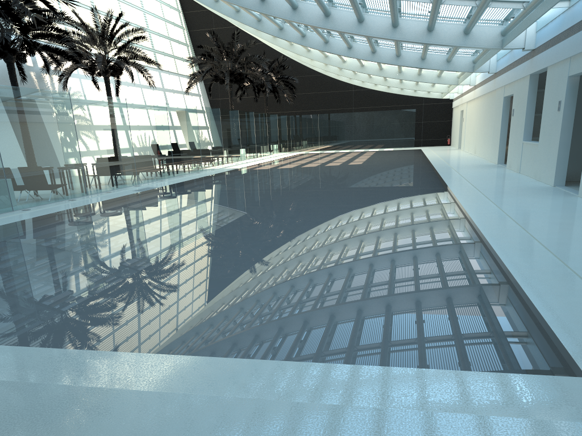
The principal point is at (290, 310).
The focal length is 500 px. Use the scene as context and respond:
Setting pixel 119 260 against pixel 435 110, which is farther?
pixel 435 110

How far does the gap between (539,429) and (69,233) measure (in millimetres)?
7981

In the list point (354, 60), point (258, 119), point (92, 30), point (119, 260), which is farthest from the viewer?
point (258, 119)

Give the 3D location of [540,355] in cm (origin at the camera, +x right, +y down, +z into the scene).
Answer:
(162, 29, 322)

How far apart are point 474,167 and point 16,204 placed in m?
14.0

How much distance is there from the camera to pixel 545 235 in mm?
6373

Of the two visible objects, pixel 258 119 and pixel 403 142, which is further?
pixel 403 142

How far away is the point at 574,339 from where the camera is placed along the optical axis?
342 centimetres

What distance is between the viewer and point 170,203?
11652 mm

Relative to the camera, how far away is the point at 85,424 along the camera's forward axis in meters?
2.58

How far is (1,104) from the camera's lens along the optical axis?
1074cm

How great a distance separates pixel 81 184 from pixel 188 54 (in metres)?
28.9

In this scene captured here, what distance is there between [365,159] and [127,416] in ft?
82.2

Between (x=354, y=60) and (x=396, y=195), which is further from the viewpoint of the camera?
(x=354, y=60)

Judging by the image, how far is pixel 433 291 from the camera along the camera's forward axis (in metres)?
4.56

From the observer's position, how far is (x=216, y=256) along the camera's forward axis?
626cm

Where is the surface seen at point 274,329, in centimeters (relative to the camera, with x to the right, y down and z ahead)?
(-13, 15, 385)

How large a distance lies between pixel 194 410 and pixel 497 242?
5.00m

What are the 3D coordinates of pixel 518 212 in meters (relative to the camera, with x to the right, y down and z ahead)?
(3.72, -1.60, 8.12)

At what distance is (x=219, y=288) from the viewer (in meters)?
4.96

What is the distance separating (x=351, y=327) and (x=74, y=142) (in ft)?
39.8

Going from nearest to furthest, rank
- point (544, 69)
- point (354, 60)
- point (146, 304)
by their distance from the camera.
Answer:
point (146, 304) → point (544, 69) → point (354, 60)
